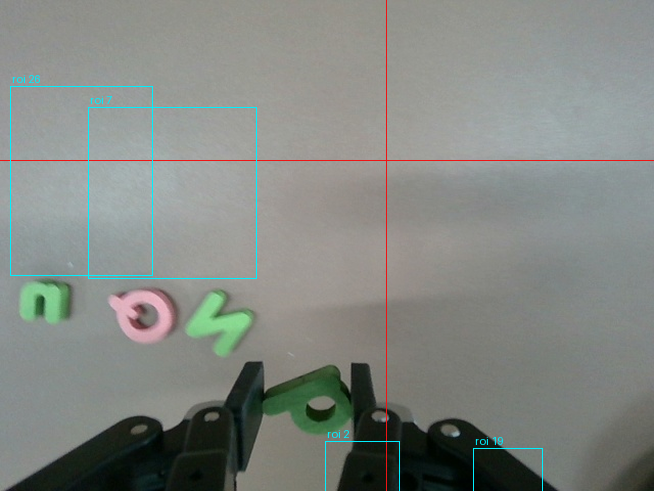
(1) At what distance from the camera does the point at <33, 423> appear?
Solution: 25.4 cm
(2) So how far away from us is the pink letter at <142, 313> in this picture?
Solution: 24.5 cm
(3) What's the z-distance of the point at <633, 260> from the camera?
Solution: 24.8 cm
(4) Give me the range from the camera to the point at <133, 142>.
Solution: 23.0 cm
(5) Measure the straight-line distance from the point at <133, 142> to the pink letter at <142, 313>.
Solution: 10.3 cm
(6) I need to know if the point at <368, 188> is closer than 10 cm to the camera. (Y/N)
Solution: N
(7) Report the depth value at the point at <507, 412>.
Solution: 26.1 cm
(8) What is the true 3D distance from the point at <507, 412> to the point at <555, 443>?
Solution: 4.2 cm
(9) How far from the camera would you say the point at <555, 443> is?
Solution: 26.6 cm
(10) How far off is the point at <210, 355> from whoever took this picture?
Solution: 25.1 cm
